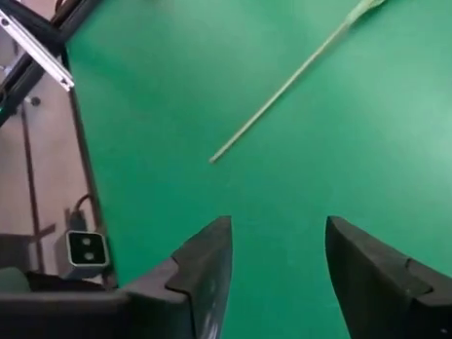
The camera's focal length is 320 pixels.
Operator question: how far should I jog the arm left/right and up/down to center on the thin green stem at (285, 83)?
right 2.4 cm / up 3.4 cm
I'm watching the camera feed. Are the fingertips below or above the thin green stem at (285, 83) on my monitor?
below
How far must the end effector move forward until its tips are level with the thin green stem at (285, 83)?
22.0 cm
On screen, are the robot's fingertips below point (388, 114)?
yes
